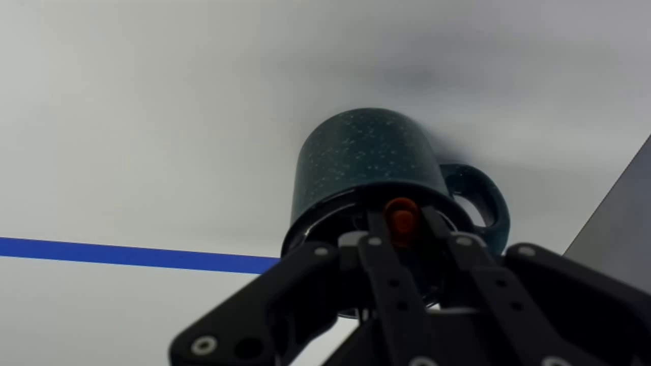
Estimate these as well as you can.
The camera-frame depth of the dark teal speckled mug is 200 mm.
